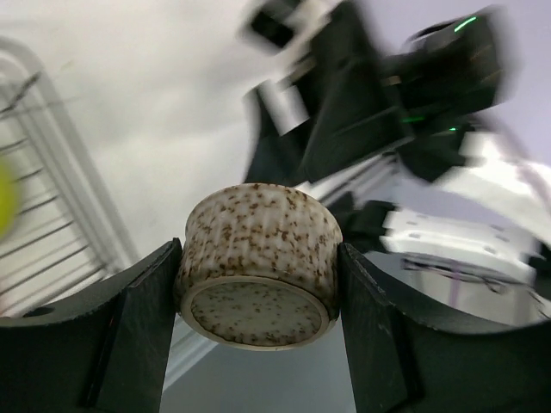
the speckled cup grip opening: 0.057 meters
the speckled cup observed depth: 0.118 meters
